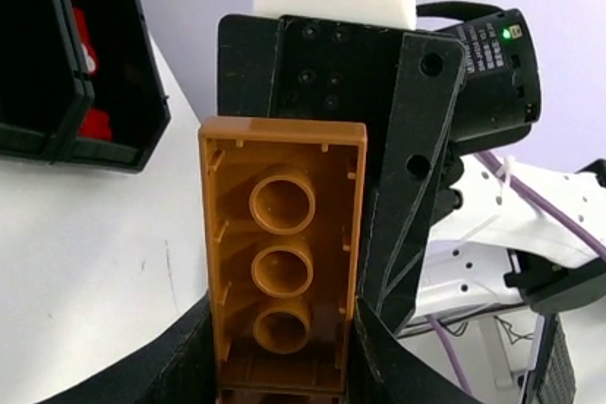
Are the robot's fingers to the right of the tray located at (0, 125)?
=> Yes
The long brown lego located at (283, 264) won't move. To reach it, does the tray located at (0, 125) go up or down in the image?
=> Down
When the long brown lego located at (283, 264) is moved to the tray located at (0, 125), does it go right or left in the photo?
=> Left
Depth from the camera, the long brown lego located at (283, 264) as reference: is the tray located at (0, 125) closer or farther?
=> Farther
